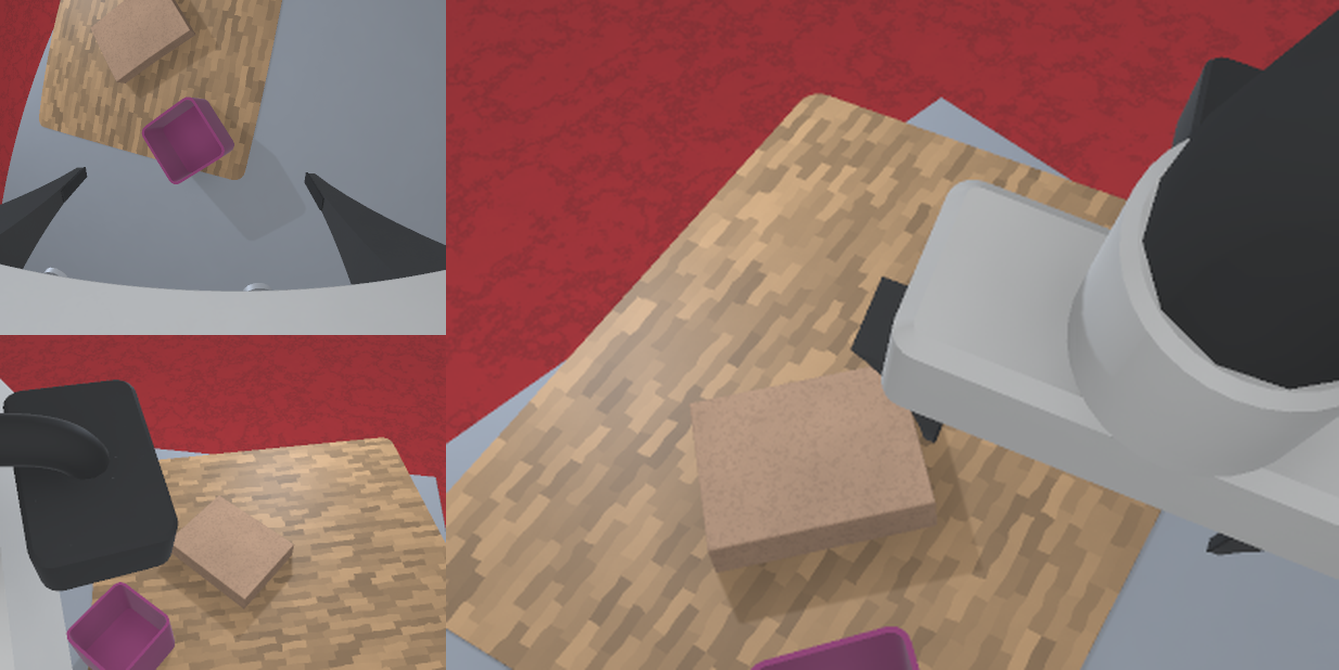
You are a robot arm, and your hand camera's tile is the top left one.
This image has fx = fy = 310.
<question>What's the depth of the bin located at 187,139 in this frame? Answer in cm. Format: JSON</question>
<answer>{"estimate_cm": 50.3}</answer>
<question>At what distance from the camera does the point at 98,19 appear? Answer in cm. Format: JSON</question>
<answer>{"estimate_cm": 50.3}</answer>
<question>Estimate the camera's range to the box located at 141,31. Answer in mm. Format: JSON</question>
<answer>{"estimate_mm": 457}</answer>
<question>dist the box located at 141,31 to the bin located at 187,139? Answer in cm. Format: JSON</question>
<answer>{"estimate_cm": 19.6}</answer>
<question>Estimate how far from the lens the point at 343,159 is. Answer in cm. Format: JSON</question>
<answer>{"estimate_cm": 45.9}</answer>
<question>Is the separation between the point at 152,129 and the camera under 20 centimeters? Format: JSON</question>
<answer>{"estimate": false}</answer>
